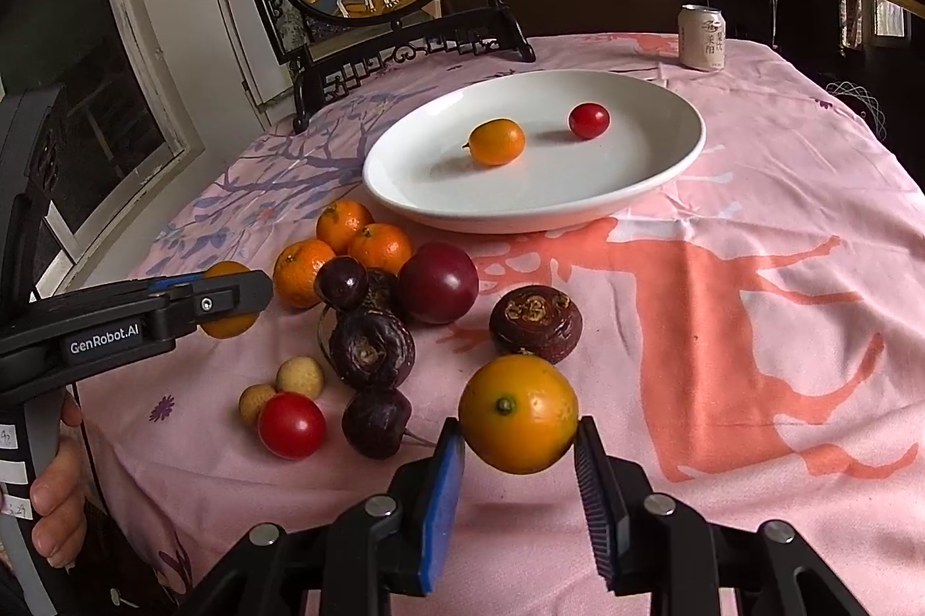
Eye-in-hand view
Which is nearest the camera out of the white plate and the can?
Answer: white plate
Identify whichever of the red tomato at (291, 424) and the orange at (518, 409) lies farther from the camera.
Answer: red tomato
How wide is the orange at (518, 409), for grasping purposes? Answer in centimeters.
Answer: 3.4
